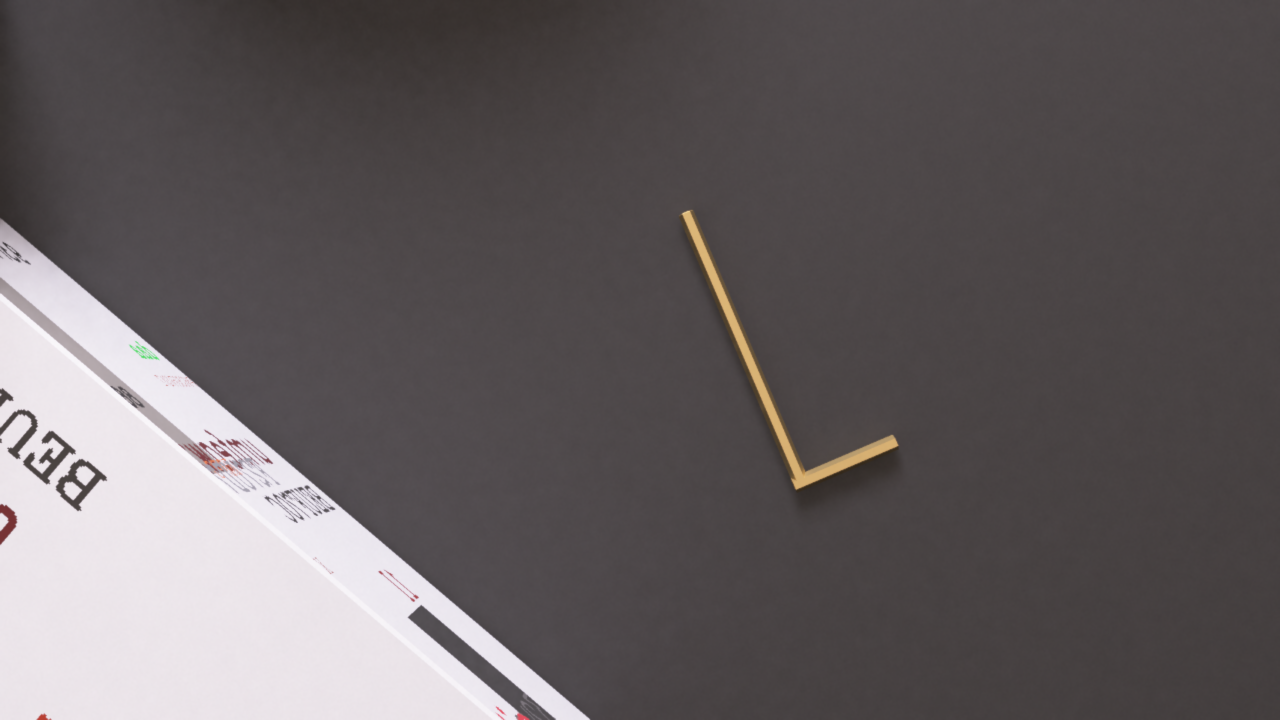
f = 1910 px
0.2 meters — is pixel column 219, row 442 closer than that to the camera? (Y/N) N.
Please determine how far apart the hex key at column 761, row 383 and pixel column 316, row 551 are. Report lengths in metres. 0.113 meters.
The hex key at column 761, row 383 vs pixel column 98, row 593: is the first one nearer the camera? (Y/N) N.
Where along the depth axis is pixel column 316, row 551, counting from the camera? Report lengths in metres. 0.362 meters.
